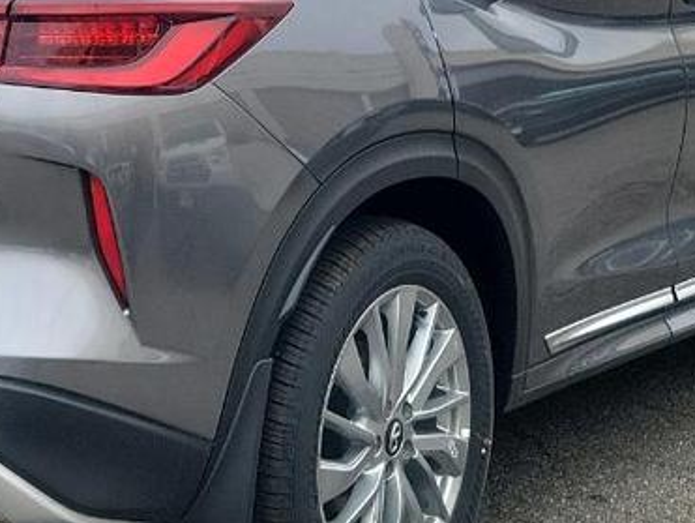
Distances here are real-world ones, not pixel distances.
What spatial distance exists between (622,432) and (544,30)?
5.00 feet

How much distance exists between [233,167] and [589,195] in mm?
1259

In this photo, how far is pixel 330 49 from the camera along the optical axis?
3257mm

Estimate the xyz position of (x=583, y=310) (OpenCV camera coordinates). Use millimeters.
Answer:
(509, 103, 4200)

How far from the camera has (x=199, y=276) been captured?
301 centimetres

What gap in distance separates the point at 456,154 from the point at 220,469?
32.0 inches

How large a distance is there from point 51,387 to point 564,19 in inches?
61.9

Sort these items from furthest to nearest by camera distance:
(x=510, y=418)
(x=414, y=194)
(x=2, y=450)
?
(x=510, y=418), (x=414, y=194), (x=2, y=450)

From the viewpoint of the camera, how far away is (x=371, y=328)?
11.3 ft

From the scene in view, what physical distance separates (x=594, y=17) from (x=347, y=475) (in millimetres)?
1245

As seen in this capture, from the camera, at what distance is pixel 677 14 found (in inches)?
176

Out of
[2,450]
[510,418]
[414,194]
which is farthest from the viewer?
[510,418]

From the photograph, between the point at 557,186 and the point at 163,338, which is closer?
the point at 163,338

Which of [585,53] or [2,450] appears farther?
[585,53]

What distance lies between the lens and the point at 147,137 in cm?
292

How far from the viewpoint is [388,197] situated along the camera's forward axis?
11.7 feet

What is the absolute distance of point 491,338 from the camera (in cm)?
398

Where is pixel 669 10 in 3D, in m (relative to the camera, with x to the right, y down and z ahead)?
(0.74, -0.58, 4.43)

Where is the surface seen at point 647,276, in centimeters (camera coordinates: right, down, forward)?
(68, 3, 444)

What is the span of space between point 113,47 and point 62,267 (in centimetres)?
35

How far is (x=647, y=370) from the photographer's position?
5.75m

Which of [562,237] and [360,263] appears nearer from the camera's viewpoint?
[360,263]

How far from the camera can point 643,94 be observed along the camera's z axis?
425cm
